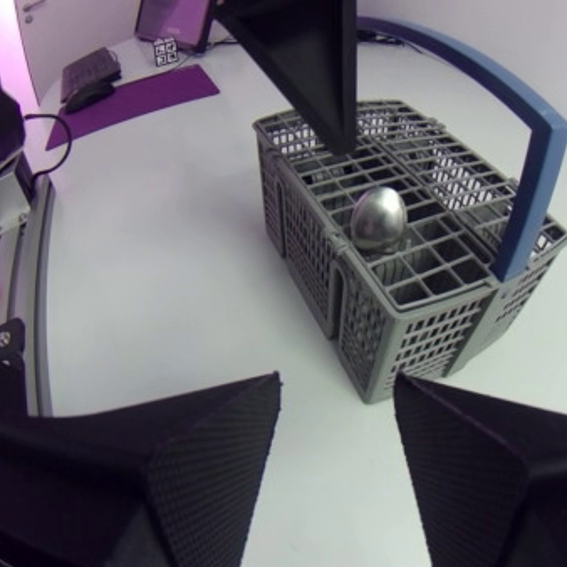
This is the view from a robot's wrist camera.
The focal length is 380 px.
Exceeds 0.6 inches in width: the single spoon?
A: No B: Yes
B
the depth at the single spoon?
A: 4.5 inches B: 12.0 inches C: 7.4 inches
C
